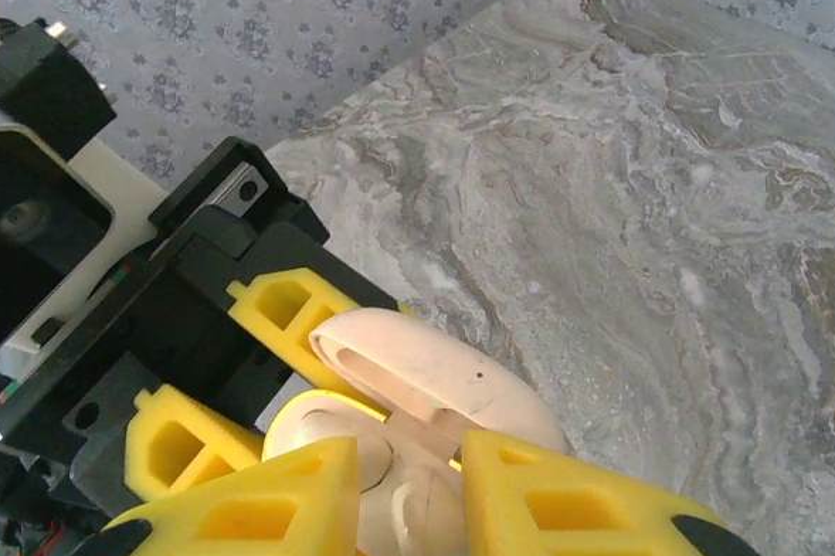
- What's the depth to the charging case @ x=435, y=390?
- 94mm.
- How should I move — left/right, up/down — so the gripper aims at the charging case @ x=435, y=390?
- Right 4mm / up 10mm.
